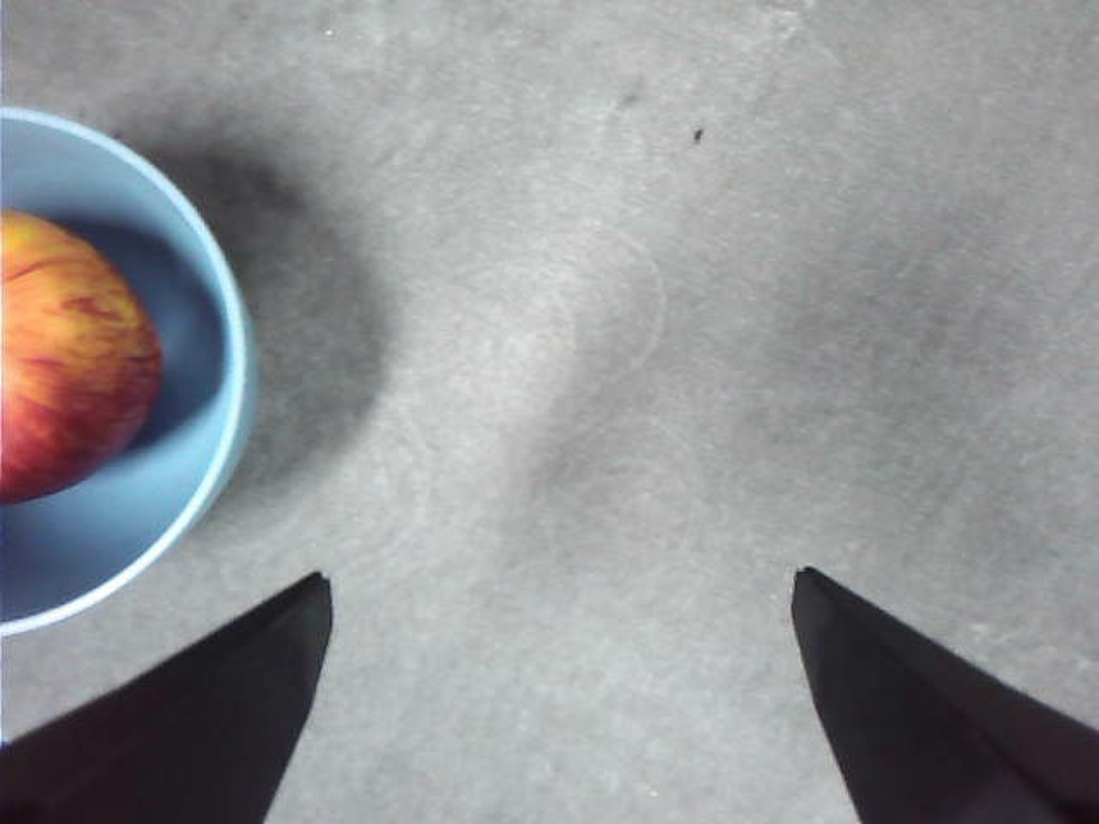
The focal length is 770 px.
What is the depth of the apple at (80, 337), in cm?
18.6
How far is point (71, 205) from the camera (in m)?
0.209
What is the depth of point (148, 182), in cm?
18.1
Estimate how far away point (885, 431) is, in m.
0.244
